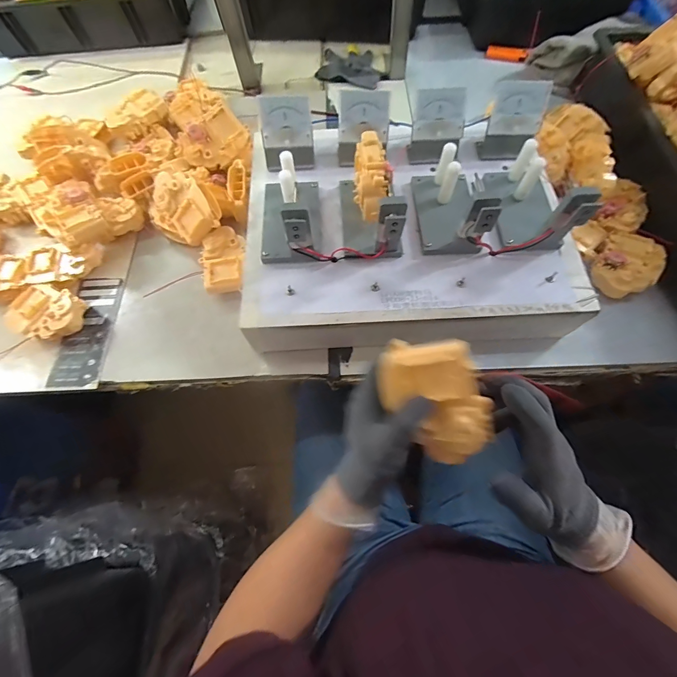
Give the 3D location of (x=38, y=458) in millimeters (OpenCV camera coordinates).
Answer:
(-741, 296, 821)

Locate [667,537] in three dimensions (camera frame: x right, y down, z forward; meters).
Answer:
(0.445, 0.269, 0.450)

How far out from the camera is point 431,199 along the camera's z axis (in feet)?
1.392

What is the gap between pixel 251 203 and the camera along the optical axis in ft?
1.423

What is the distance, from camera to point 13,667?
0.762ft

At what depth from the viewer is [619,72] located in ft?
1.654

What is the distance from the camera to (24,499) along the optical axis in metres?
0.767

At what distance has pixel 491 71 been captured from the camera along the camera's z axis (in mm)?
673

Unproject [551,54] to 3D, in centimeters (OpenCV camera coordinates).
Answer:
(38.6, -51.4, 60.2)

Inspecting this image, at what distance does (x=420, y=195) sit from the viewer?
1.403 feet

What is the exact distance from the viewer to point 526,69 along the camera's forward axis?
2.085 feet

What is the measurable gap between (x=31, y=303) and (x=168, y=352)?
7.56 inches

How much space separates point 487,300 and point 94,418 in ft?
3.727

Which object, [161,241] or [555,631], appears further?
[161,241]

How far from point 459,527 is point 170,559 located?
0.410m

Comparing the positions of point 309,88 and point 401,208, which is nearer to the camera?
point 401,208

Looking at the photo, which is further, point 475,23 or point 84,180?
point 475,23

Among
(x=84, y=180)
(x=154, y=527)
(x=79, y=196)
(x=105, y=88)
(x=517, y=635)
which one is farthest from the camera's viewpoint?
(x=105, y=88)

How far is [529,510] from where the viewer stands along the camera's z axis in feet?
0.811

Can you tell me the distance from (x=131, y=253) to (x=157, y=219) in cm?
7.3

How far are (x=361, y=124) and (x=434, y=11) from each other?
69.3 centimetres

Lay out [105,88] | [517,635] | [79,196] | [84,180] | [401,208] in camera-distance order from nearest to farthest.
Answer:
[517,635] → [401,208] → [79,196] → [84,180] → [105,88]

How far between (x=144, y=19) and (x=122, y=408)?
103.4 centimetres
